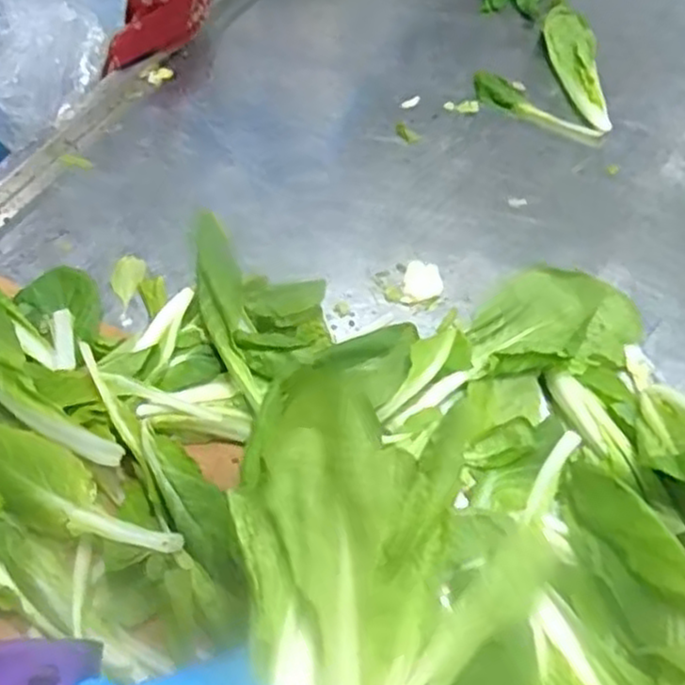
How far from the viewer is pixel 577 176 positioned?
662 millimetres

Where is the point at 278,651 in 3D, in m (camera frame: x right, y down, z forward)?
(-0.029, 0.137, 0.331)

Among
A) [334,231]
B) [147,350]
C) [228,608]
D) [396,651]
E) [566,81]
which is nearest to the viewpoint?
[396,651]

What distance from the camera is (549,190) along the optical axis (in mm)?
653

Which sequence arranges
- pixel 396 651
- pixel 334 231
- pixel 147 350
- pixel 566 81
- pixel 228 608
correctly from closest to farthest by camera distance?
pixel 396 651, pixel 228 608, pixel 147 350, pixel 334 231, pixel 566 81

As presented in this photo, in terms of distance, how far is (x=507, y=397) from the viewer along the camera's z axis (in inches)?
21.09

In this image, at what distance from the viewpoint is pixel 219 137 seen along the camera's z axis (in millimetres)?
674

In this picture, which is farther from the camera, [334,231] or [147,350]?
[334,231]

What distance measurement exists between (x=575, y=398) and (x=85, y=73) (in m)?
0.506

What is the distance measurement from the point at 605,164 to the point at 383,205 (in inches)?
7.95

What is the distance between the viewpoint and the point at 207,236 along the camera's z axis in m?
0.532

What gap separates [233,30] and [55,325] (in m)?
0.388

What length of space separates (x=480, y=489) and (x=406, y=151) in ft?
1.064

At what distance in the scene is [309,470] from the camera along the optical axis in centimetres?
35.4

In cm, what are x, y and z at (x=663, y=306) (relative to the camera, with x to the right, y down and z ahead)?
(24.6, -2.8, 59.3)

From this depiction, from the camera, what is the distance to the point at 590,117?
68.7cm

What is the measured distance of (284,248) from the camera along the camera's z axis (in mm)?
607

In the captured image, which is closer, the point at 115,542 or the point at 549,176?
the point at 115,542

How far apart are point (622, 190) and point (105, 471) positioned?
0.484 meters

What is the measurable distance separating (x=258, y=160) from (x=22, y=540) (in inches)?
14.70

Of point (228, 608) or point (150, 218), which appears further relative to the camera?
point (150, 218)

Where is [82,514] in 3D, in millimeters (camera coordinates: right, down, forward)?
(-159, 105, 445)

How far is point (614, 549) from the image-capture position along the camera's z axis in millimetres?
457
